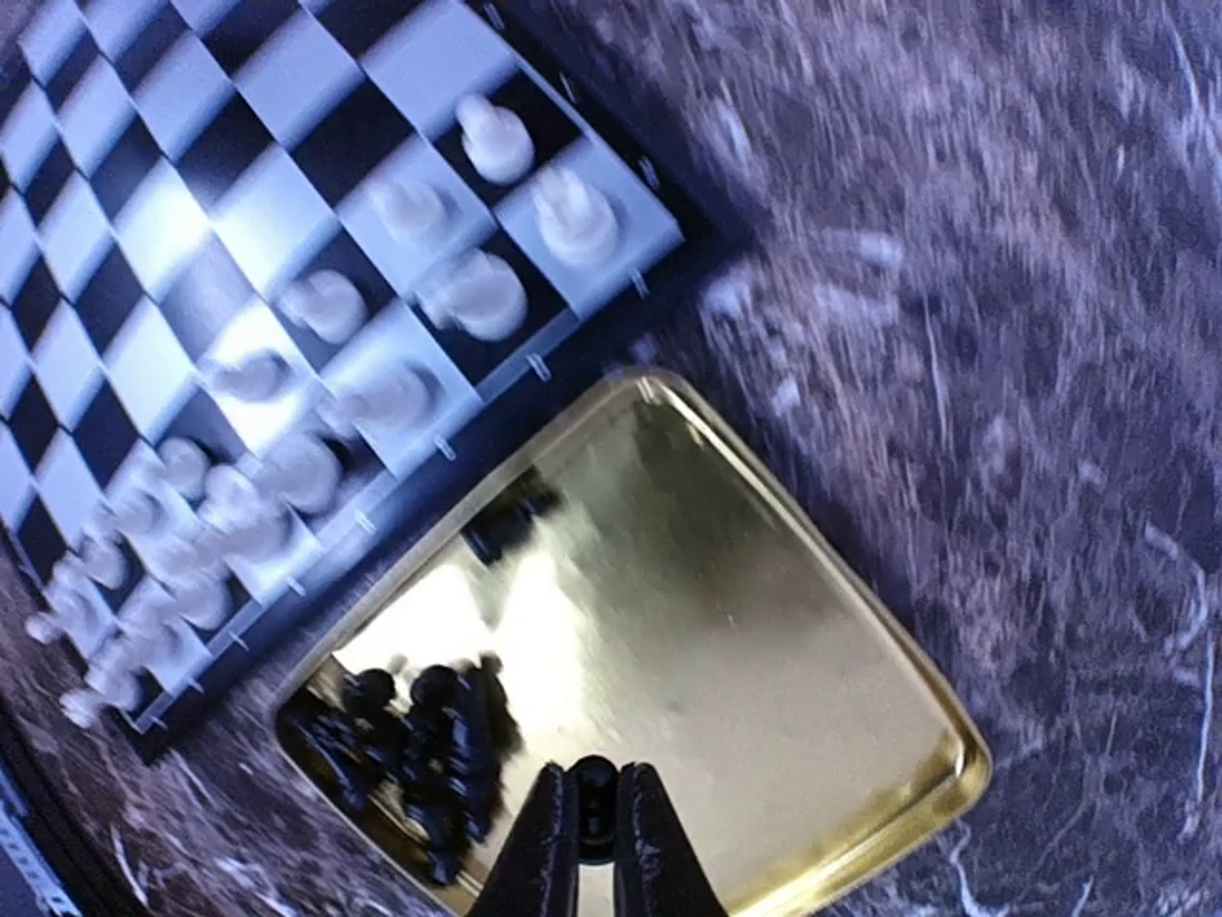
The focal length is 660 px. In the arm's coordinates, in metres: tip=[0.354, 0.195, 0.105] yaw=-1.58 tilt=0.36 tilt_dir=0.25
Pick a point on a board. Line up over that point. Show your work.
Board: pixel (201, 151)
Spot straight below the gripper: (595, 792)
Error right in the picture ≈ -0.127 m
Error up in the picture ≈ 0.139 m
Picture right, in the arm's axes = (cos(yaw), sin(yaw)) = (cos(-1.58), sin(-1.58)) = (-0.009, -1.000)
Picture up, in the arm's axes = (-sin(yaw), cos(yaw)) = (1.000, -0.009)
Move = error right * picture right + error up * picture up = -0.127 * (-0.009, -1.000) + 0.139 * (1.000, -0.009) = (0.140, 0.126) m
New position = tip + move = (0.354, 0.195) + (0.140, 0.126) = (0.494, 0.321) m
Distance to move = sqrt(0.140^2 + 0.126^2) = 0.188 m
Lined up before moving (within 0.02 m)? 0.188 >= 0.02, so no
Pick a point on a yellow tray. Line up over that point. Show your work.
Yellow tray: pixel (676, 625)
Spot straight below the gripper: (595, 792)
Error right in the picture ≈ 0.014 m
Error up in the picture ≈ -0.003 m
Picture right, in the arm's axes = (cos(yaw), sin(yaw)) = (cos(-1.58), sin(-1.58)) = (-0.009, -1.000)
Picture up, in the arm's axes = (-sin(yaw), cos(yaw)) = (1.000, -0.009)
Move = error right * picture right + error up * picture up = 0.014 * (-0.009, -1.000) + (-0.003) * (1.000, -0.009) = (-0.003, -0.014) m
New position = tip + move = (0.354, 0.195) + (-0.003, -0.014) = (0.351, 0.181) m
Distance to move = sqrt((-0.003)^2 + (-0.014)^2) = 0.014 m
Lined up before moving (within 0.02 m)? 0.014 < 0.02, so yes
